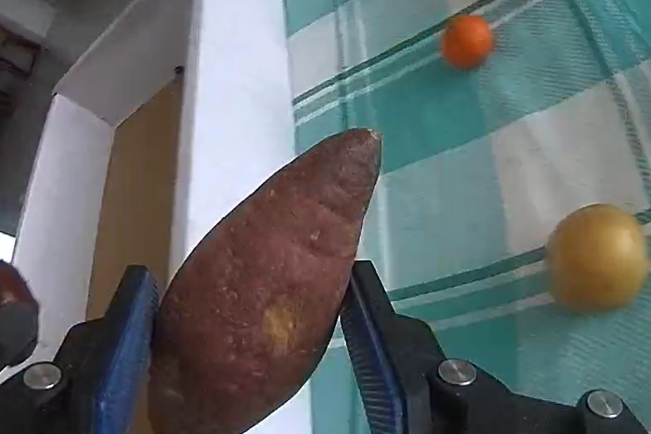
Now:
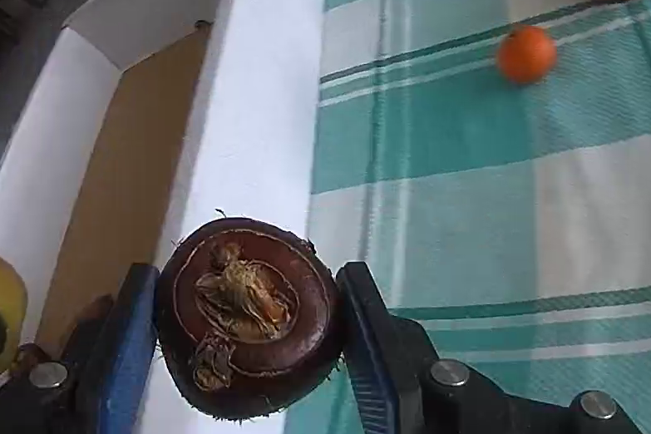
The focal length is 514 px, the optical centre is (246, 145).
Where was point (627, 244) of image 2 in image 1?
[584, 192]
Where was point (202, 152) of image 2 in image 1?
[193, 185]
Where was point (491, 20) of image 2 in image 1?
[434, 16]
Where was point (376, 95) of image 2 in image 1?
[343, 106]
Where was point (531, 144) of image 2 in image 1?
[485, 120]
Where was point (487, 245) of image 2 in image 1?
[460, 219]
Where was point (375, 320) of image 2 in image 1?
on the gripper
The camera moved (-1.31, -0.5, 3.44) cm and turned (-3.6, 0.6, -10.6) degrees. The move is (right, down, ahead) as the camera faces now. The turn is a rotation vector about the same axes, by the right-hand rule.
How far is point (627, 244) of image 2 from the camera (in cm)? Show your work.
Match in image 1: (584, 192)
Lens distortion: too large to triangulate
Depth by eye ~ 18.2 cm
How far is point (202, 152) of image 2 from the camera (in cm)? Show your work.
Match in image 1: (193, 185)
Lens distortion: small
With the camera's turn undone = (193, 185) rotated by (3.6, -0.6, 10.6) degrees = (184, 142)
Shift in x = 184 - 202 = -18 px
Pixels from centre = 184 - 246 = -62 px
Depth = (focal length * move right - pixels from centre * move ahead) / shift = (514 * (-1.31) - (-62) * 3.44) / (-18) = (-673.34 - (-213.28)) / (-18) = -460.06 / (-18) = 25.6 cm
